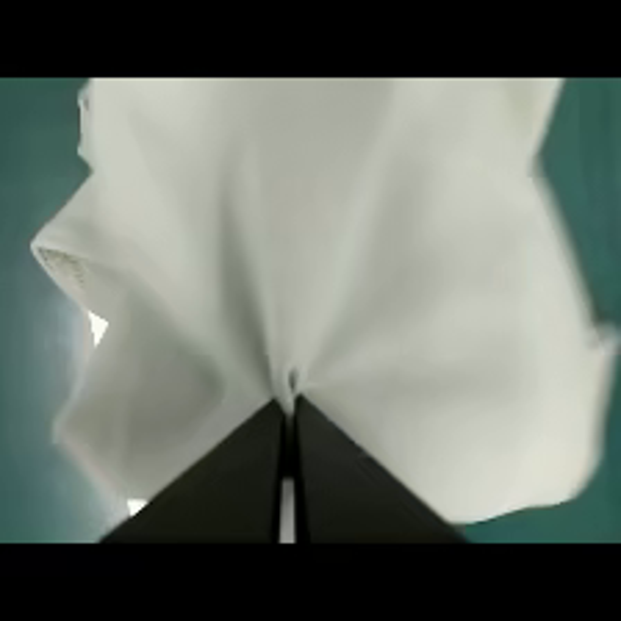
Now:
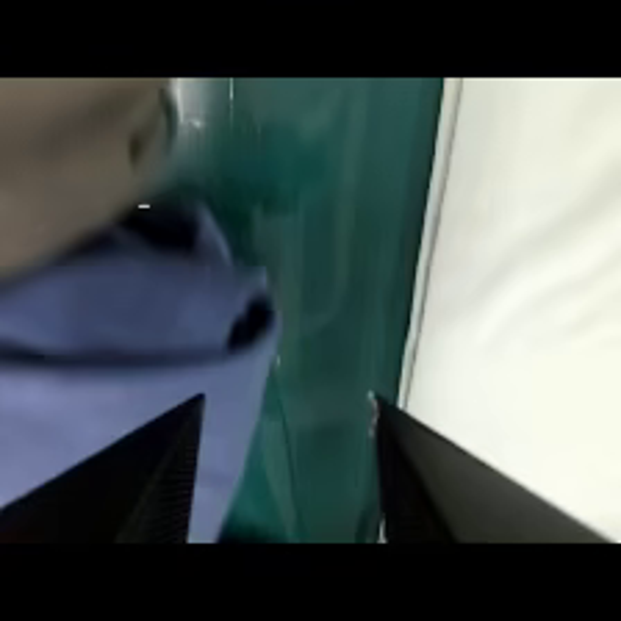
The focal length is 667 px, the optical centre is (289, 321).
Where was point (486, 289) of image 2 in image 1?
out of view
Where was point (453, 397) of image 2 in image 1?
out of view
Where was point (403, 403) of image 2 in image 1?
out of view
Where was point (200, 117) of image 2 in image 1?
out of view
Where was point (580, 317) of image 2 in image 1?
out of view
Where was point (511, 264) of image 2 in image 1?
out of view
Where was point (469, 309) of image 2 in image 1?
out of view
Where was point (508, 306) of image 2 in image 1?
out of view
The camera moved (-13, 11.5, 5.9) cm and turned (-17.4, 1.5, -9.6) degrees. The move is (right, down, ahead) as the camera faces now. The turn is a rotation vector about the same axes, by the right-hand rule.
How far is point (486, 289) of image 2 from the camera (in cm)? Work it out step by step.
Same point in image 1: out of view, so can't triangulate
Depth by eye ≈ 31.3 cm
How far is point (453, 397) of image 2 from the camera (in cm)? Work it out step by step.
Same point in image 1: out of view, so can't triangulate
Depth by eye ≈ 33.2 cm
